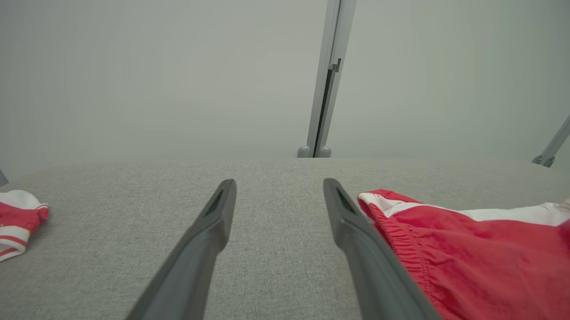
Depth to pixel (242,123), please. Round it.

Around 65 centimeters.

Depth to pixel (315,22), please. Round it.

Around 54 centimeters.

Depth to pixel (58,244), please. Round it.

Around 19 centimeters.

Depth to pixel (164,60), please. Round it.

Around 53 centimeters.

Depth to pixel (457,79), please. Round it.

Around 66 centimeters.

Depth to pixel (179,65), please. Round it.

Around 54 centimeters.

